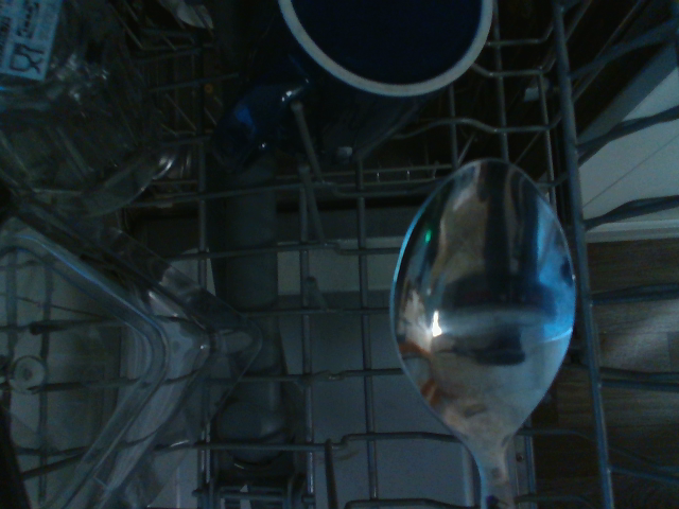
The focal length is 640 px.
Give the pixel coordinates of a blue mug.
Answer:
(382, 44)

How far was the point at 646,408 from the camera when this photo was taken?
2.498ft

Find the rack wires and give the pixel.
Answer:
(319, 319)

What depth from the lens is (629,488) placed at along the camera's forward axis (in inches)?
27.53

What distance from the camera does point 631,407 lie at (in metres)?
0.760

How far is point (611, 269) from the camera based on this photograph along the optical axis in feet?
2.674

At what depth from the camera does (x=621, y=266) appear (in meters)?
0.815

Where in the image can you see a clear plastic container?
(97, 351)

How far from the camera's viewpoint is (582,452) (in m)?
0.784

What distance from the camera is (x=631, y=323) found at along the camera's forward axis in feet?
2.543

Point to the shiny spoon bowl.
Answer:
(485, 319)
